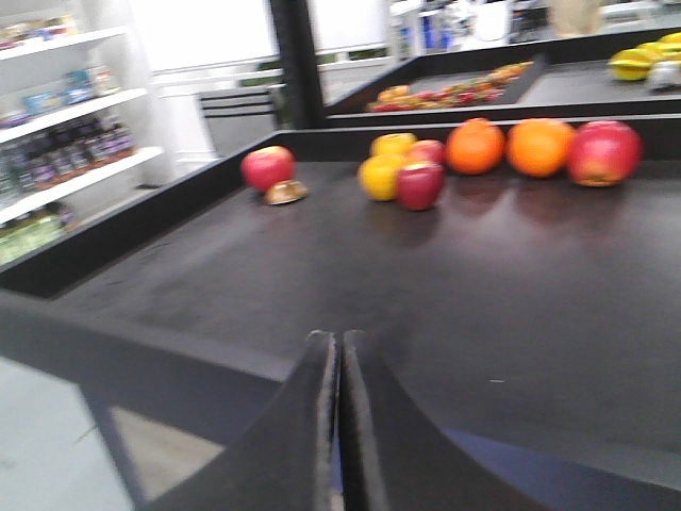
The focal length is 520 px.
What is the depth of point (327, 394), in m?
0.09
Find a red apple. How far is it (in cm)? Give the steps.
Location: (607, 149)
Endpoints: (604, 120), (604, 185)
Apparent size = 185 - 120 = 65 px
Actual size ≈ 9.5 cm
Depth = focal length * actual size / apparent size = 520 * 9.5 / 65 = 76.0 cm
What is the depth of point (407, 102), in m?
1.44
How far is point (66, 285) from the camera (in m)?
0.81
